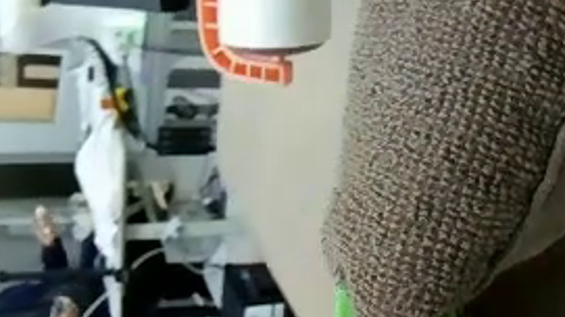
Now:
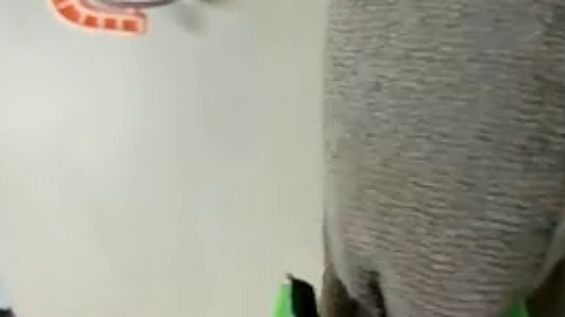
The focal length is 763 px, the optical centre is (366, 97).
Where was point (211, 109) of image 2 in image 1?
hidden
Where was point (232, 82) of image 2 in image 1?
hidden
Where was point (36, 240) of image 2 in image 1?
[301, 194]
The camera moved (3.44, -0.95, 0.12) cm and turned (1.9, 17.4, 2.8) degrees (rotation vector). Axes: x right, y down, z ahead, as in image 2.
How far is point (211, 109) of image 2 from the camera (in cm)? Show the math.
In image 1: hidden, so can't triangulate
Estimated depth ~ 35.0 cm
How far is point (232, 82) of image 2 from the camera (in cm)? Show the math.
In image 1: hidden, so can't triangulate
Estimated depth ~ 33.6 cm
